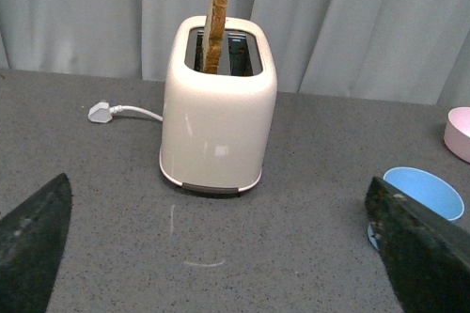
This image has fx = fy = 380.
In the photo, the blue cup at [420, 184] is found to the right of the gripper.
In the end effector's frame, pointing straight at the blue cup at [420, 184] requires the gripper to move down.
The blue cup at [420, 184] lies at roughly 42cm from the camera.
